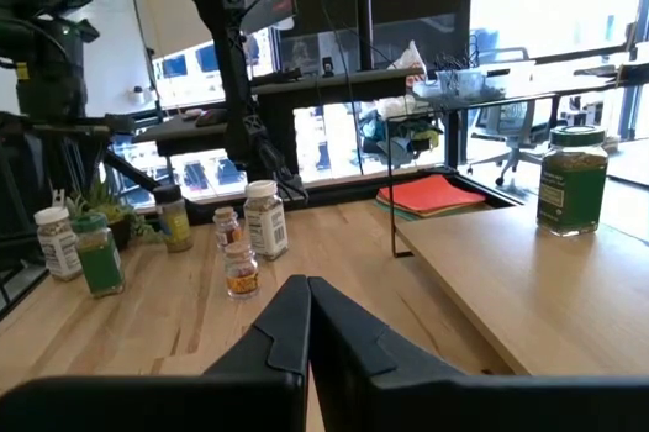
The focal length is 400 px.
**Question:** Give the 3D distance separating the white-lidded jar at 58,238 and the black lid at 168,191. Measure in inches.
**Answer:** roughly 7.0 in

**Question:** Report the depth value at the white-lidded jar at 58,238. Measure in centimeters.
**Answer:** roughly 58.4 cm

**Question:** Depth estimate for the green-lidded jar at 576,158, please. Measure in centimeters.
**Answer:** roughly 39.2 cm

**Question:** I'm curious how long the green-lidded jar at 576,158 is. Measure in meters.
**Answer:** roughly 0.111 m

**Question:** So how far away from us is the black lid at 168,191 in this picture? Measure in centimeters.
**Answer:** roughly 65.5 cm

